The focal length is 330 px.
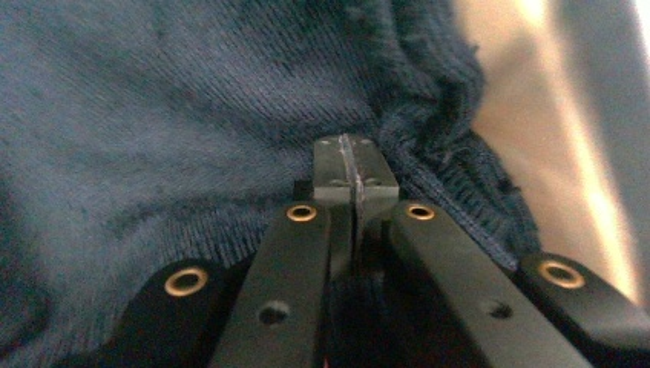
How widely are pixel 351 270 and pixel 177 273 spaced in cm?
4.7

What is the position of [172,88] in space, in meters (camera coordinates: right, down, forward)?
(-0.056, -0.036, 0.122)

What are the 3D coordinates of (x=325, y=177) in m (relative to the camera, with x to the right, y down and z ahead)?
(0.000, -0.002, 0.093)

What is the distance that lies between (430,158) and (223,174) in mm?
82

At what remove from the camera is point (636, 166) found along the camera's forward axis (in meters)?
0.139

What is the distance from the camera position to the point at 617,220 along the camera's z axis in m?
0.147

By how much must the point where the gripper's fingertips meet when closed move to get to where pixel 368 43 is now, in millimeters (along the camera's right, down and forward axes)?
(9, -41, 0)

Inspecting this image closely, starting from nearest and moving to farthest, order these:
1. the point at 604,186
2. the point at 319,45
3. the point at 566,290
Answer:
the point at 566,290, the point at 319,45, the point at 604,186

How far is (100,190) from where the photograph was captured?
0.132 m

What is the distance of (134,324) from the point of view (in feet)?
0.177

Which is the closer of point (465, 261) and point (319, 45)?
point (465, 261)

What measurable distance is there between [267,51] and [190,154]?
5.0 cm

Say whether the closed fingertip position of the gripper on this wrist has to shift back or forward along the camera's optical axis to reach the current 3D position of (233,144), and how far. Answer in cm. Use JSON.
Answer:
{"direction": "forward", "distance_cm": 2.4}

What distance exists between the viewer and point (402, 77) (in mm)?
113

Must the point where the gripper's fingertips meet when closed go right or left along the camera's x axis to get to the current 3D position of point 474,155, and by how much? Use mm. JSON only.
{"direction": "right", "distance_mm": 53}

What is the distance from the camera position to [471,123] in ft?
0.414

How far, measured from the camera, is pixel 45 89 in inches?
4.55

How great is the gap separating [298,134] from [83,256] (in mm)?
102

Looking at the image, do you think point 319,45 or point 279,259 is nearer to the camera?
point 279,259

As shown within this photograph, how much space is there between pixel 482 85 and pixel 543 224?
0.228 ft

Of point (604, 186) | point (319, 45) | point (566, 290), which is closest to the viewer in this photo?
point (566, 290)

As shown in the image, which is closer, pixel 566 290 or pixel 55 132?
pixel 566 290

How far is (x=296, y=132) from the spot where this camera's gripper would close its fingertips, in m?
0.032

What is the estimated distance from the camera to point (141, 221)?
0.134m

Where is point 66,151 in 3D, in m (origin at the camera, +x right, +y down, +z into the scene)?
(-0.099, -0.013, 0.126)

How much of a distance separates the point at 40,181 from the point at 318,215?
11.9 cm

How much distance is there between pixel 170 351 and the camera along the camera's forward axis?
0.163 feet
